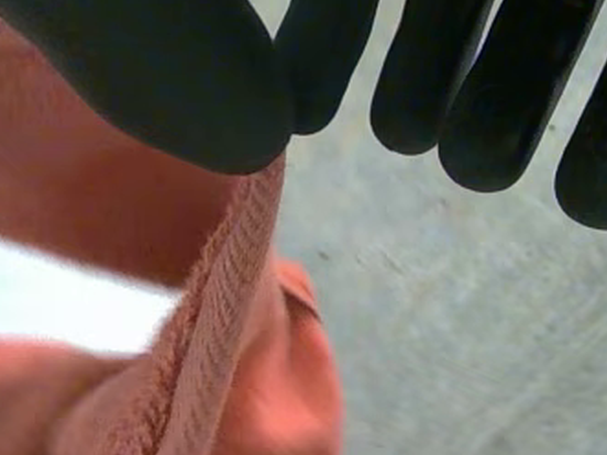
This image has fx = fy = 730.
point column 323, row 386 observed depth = 15.7 inches
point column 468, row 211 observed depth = 23.3 inches
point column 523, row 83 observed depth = 4.8 inches
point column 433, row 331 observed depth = 22.9 inches
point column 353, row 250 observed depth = 25.2 inches
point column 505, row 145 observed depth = 4.8 inches
